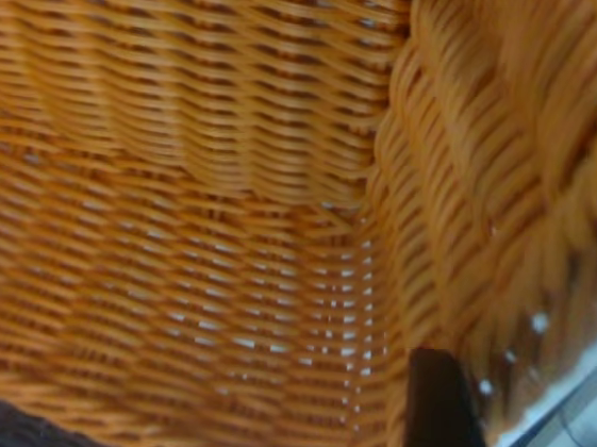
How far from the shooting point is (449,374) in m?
0.109

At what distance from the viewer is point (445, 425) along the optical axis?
0.310 ft

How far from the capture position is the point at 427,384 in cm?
10.6

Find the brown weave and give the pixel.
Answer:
(187,225)

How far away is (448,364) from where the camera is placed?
0.371 ft

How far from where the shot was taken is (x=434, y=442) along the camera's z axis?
0.090 m
